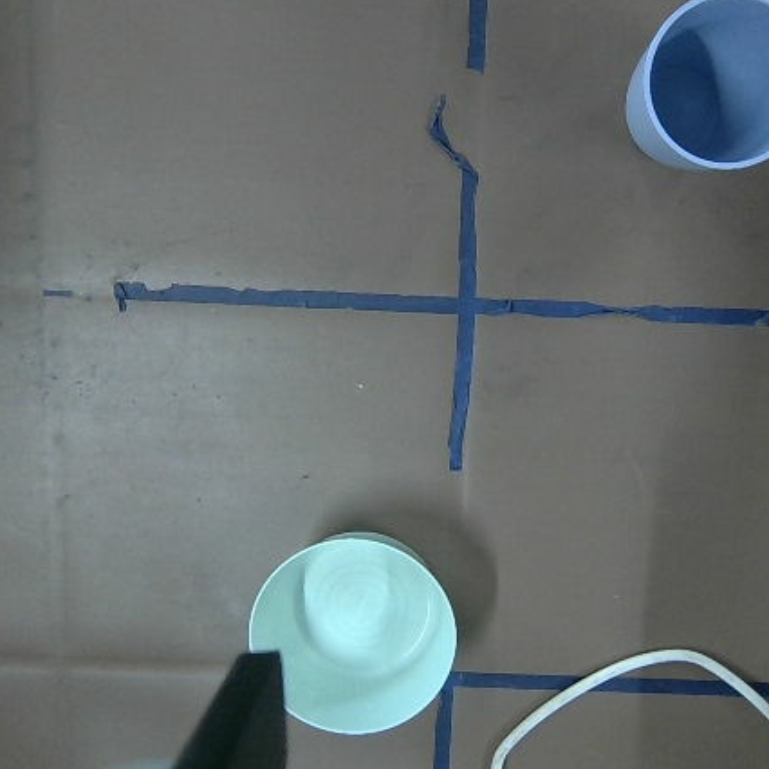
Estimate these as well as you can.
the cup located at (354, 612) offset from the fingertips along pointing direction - 35.1 cm
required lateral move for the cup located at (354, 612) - Left
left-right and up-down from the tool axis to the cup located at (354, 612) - 8.7 cm left and 13.0 cm down
